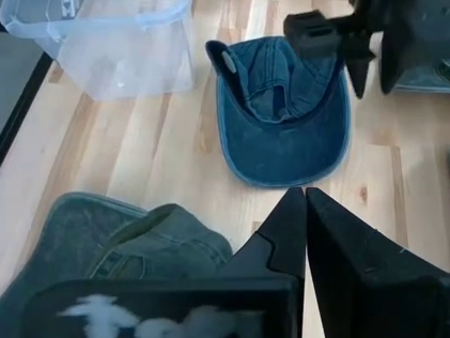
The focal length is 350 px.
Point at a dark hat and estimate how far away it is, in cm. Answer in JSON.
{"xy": [282, 91], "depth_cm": 46.2}
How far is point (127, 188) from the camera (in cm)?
41.2
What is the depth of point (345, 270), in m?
0.067
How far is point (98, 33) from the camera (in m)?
0.351
